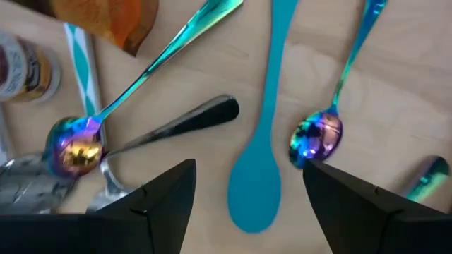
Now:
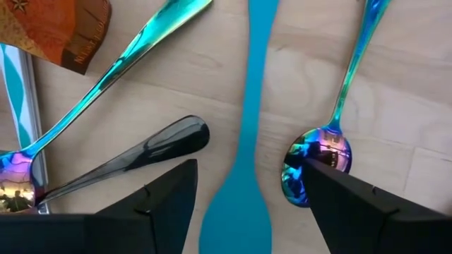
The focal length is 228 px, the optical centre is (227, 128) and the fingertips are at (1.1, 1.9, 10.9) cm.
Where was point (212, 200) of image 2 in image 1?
[235, 163]
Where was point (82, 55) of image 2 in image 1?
[136, 42]
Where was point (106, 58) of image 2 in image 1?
[153, 45]
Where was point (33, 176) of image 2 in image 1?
[98, 137]
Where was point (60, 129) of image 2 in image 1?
[120, 101]
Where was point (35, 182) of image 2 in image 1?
[99, 142]
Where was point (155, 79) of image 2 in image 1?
[193, 64]
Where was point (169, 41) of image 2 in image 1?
[205, 34]
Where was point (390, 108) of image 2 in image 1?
[375, 95]
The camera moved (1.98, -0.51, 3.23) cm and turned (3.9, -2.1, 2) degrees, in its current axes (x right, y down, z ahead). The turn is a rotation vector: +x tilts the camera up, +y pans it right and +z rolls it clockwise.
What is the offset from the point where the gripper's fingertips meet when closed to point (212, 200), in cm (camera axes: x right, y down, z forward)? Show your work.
Same point in image 1: (235, 163)
Lens distortion: small
Without the rotation = (235, 163) rotated by (-3.9, 2.1, -2) degrees = (245, 179)
Shift in x = 245 - 212 = 33 px
Pixels from centre = 245 - 227 = 18 px
Depth = (focal length · move right - pixels from centre · move ahead) / shift = (228 · 1.98 - 18 · 3.23) / 33 = (451.44 - 58.14) / 33 = 393.3 / 33 = 11.9 cm
Right of the camera = (x - centre x) · depth / focal length = (212 - 227) · 11.9 / 228 = -0.8 cm
Down from the camera = (y - centre y) · depth / focal length = (200 - 128) · 11.9 / 228 = 3.8 cm
From the fingertips = (right, down, depth) - fingertips = (-0.8, 3.8, 11.9) - (1.1, 1.9, 10.9) = (-1.9, 1.9, 1.0) cm
Between the fingers? no
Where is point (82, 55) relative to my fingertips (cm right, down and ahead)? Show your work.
Same point in image 1: (136, 42)
Lens distortion: small
Without the rotation = (136, 42) rotated by (-3.9, 2.1, -2) degrees = (145, 63)
Shift in x = 145 - 82 = 63 px
Pixels from centre = 145 - 227 = -82 px
Depth = (focal length · move right - pixels from centre · move ahead) / shift = (228 · 1.98 - (-82) · 3.23) / 63 = (451.44 - (-264.86)) / 63 = 716.3 / 63 = 11.4 cm
Right of the camera = (x - centre x) · depth / focal length = (82 - 227) · 11.4 / 228 = -7.2 cm
Down from the camera = (y - centre y) · depth / focal length = (55 - 128) · 11.4 / 228 = -3.7 cm
From the fingertips = (right, down, depth) - fingertips = (-7.2, -3.7, 11.4) - (1.1, 1.9, 10.9) = (-8.3, -5.6, 0.5) cm
Between the fingers? no
